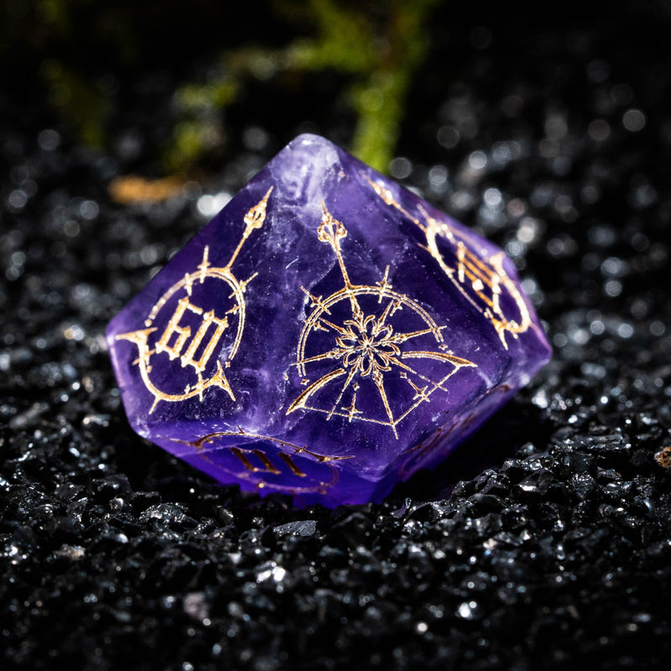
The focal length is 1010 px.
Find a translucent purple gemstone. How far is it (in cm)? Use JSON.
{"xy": [325, 333], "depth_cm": 4.2}
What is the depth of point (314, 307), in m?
0.043
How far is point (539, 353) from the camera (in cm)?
4.6
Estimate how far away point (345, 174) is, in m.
0.044
